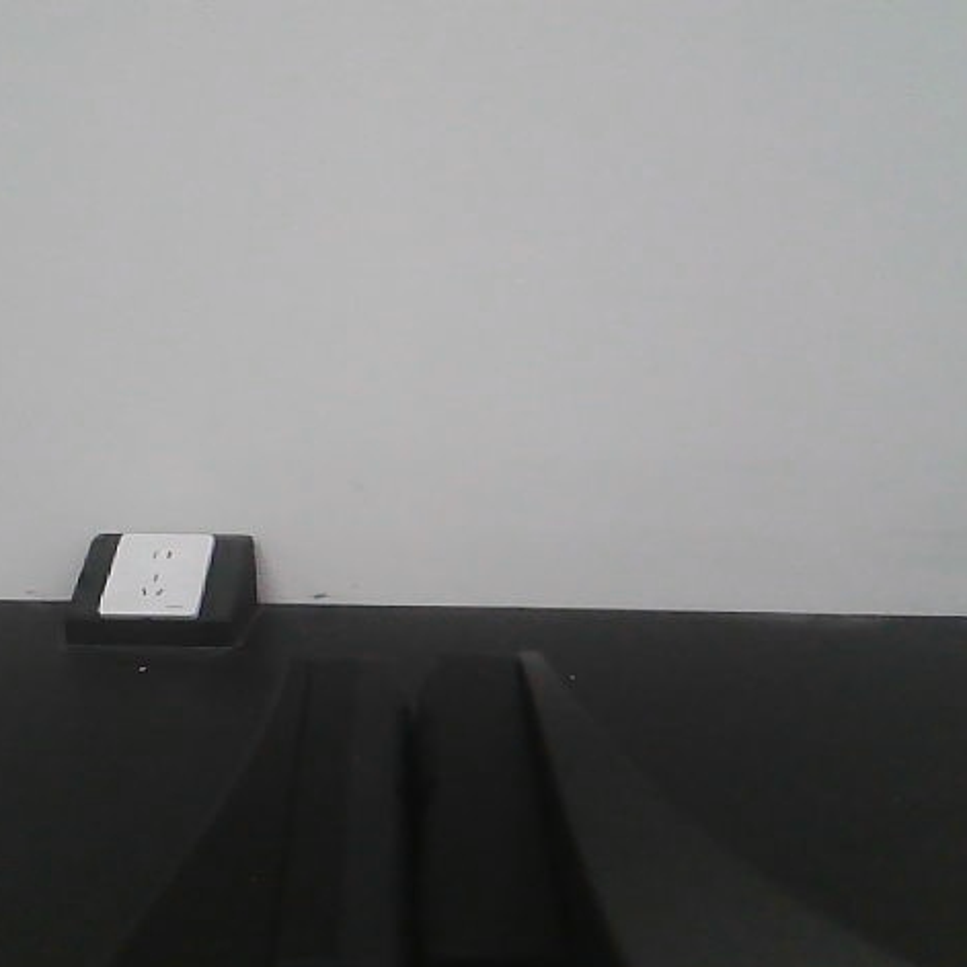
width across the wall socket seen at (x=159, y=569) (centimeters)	8.5
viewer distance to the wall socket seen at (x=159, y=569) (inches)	34.4
